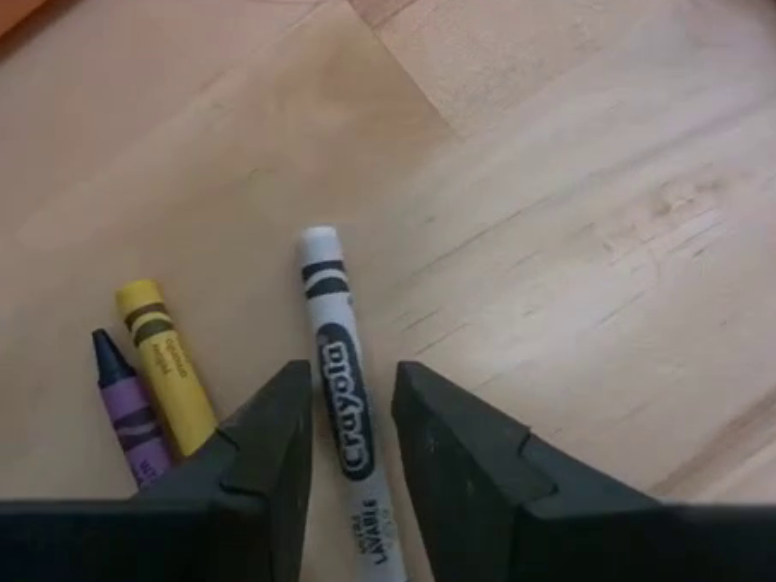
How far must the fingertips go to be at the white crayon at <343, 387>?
5 mm
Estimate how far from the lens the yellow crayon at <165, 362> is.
110 mm
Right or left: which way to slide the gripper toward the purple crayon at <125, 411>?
Left
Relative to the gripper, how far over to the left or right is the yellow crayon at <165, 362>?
Left: 38 mm
